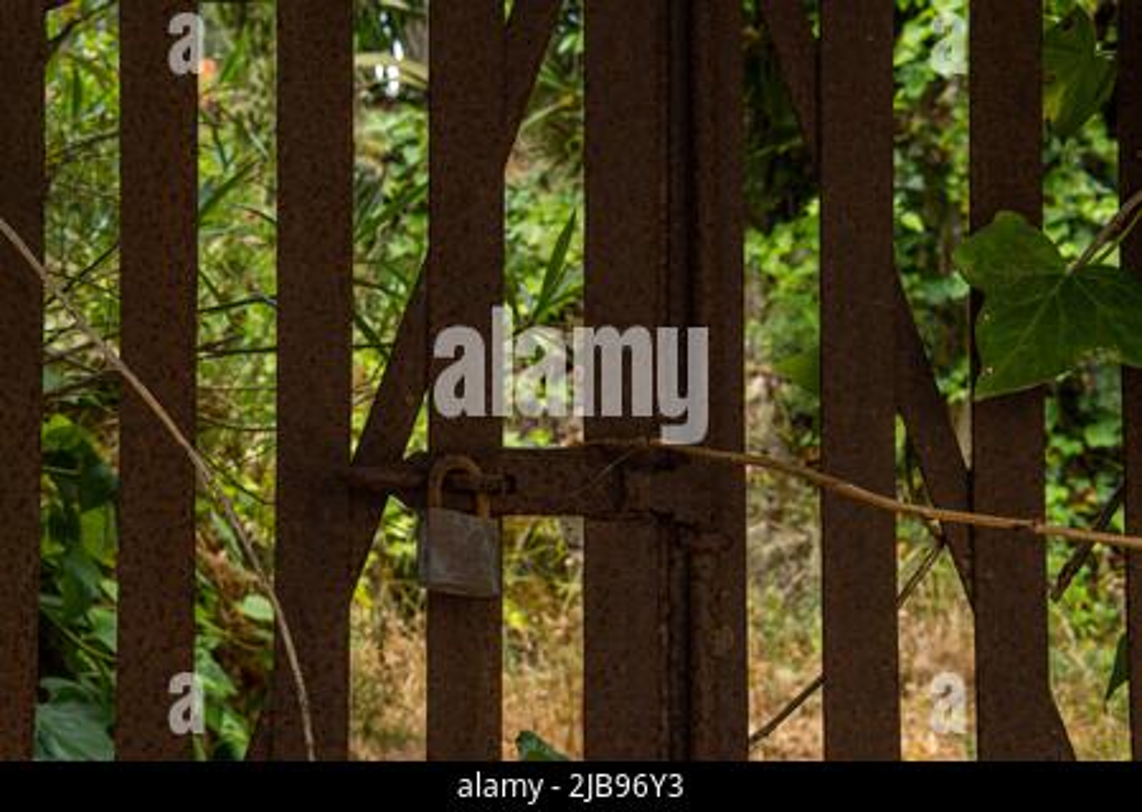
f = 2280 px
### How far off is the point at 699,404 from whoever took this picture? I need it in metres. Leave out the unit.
1.33

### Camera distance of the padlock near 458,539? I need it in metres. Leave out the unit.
1.28

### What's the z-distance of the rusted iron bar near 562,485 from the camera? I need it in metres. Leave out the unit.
1.32

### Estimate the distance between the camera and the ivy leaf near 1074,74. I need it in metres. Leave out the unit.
1.38

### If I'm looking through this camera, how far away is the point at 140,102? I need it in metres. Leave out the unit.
1.31

